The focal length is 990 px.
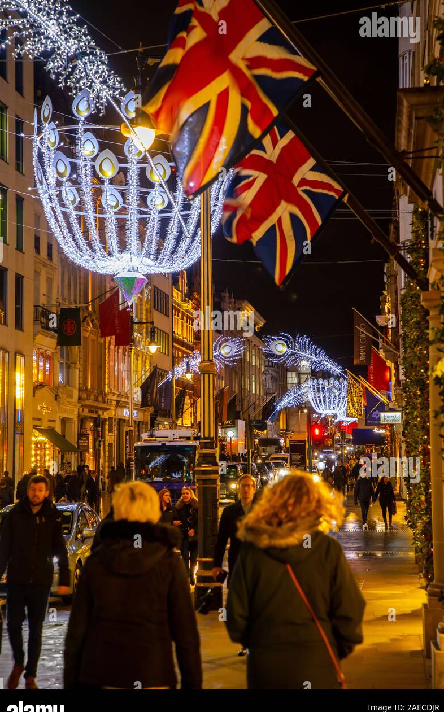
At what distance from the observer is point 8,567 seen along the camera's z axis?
9.32 meters

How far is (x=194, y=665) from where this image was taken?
517 centimetres

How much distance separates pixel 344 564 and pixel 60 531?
5.33 m

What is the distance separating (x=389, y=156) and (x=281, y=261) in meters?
3.79

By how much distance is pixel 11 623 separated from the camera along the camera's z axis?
365 inches

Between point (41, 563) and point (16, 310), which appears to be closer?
point (41, 563)

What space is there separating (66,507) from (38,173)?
26.4 meters

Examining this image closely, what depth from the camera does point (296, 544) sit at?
4.86 metres

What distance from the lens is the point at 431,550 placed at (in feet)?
39.3

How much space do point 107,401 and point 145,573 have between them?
5926cm

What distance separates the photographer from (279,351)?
66433mm

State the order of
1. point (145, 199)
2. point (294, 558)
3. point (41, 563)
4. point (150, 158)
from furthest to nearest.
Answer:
1. point (145, 199)
2. point (150, 158)
3. point (41, 563)
4. point (294, 558)

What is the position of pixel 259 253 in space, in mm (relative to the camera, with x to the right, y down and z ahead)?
(472, -1286, 12388)

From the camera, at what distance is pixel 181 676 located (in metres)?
5.08

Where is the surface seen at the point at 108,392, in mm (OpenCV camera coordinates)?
(-7359, 2348, 64093)

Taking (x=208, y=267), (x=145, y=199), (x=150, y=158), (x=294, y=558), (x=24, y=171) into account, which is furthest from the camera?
(x=145, y=199)

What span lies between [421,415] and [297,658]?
8485 millimetres

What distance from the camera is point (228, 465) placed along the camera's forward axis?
42853 millimetres

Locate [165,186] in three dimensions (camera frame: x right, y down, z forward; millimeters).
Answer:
(-1536, -4585, 26636)

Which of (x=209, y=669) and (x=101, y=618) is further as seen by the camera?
(x=209, y=669)

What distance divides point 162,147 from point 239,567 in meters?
24.8

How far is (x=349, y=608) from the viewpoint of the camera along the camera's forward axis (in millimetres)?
4889

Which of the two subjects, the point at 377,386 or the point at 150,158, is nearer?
the point at 150,158
